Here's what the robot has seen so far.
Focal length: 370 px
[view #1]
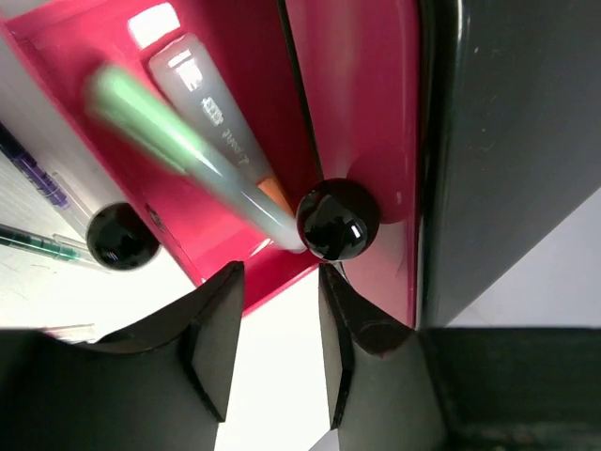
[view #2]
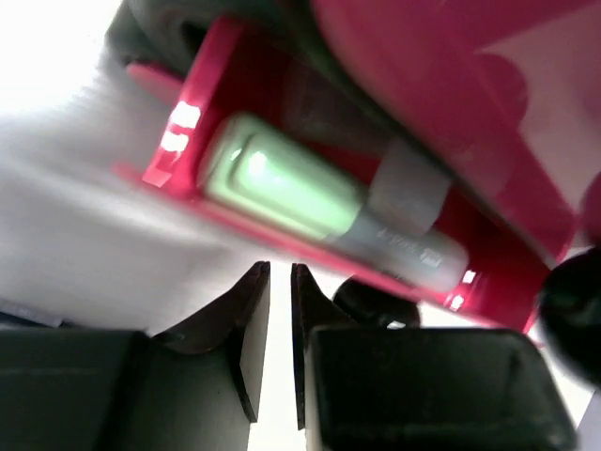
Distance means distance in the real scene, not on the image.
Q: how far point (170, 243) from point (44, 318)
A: 6.0 cm
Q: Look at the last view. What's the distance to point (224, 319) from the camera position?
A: 8.7 cm
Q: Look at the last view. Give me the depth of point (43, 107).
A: 13.8 cm
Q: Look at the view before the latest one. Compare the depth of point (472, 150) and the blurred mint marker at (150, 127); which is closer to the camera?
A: Point (472, 150)
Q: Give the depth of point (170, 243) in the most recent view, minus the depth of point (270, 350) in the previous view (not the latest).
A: -28.1 cm
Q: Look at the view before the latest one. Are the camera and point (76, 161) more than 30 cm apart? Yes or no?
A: No
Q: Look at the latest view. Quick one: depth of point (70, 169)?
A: 14.8 cm
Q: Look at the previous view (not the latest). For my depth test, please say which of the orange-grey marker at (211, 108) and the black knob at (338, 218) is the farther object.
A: The orange-grey marker
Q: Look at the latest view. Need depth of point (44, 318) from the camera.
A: 15.3 cm
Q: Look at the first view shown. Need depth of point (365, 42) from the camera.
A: 8.9 cm
